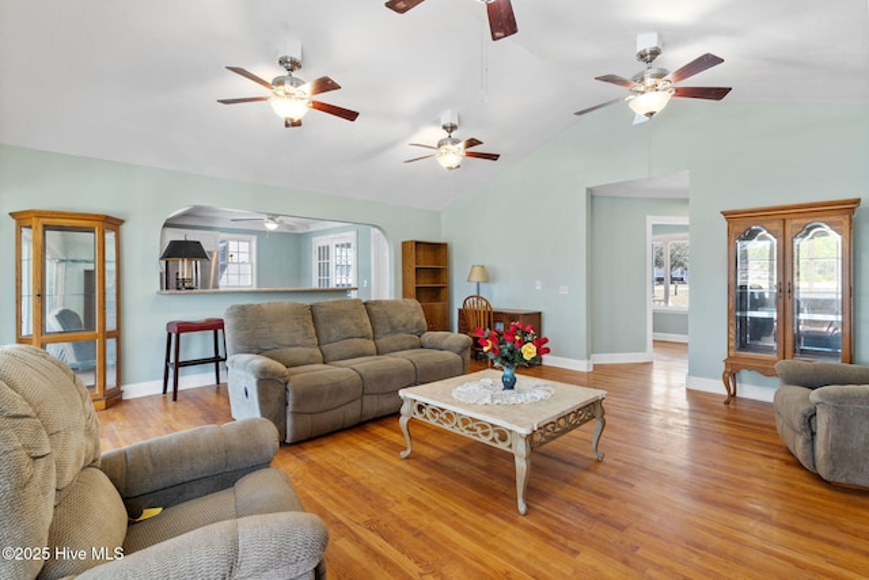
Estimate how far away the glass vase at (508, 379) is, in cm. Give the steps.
Edges: (506, 365), (511, 390)
Actual size ≈ 17.3 cm
Size in pixels = √((511 - 506)² + (390 - 365)²) = 25 px
Focal length ≈ 420 px
Depth = focal length × actual size / size in pixels = 420 × 17.3 / 25 = 290.6 cm
